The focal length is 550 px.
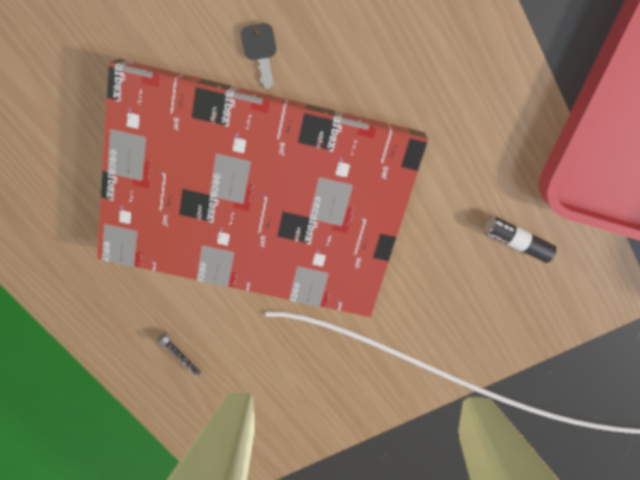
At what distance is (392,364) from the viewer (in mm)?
440

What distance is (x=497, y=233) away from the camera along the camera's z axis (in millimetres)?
372

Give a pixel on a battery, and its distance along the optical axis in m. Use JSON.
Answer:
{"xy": [519, 239], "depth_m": 0.373}

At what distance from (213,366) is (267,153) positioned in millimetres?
194

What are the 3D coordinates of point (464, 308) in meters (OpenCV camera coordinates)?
(0.109, 0.052, 0.415)

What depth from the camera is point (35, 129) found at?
0.366m

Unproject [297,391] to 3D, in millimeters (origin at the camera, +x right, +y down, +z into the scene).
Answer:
(-18, 126, 455)

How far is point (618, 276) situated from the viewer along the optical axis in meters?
0.399

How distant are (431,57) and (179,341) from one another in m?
0.282

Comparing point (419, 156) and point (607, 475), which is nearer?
point (419, 156)

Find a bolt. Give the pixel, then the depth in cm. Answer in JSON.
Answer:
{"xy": [178, 353], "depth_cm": 43.3}

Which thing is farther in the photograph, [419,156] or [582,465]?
[582,465]

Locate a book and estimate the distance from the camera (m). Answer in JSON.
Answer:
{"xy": [251, 187], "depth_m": 0.359}

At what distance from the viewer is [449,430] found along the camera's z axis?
46.8 centimetres

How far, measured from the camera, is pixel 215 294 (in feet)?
1.369

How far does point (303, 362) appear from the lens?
442 mm

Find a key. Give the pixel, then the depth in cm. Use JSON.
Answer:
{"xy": [260, 49], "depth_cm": 33.6}

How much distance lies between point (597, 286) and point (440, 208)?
0.440ft

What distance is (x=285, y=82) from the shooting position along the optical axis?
348 millimetres

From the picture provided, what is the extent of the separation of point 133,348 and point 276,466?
0.168m
